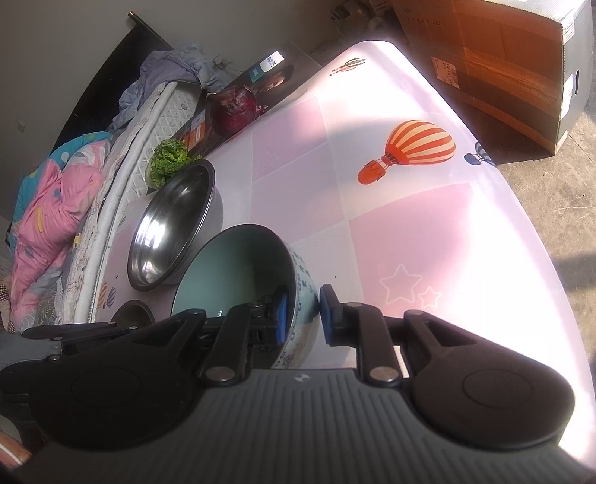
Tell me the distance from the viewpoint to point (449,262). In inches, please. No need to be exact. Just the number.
6
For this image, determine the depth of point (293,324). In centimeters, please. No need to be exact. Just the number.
11
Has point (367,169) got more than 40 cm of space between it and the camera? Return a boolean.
False
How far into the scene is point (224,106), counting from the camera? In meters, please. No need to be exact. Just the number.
0.44
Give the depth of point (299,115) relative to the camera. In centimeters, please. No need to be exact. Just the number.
32
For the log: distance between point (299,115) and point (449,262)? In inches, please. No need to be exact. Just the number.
10
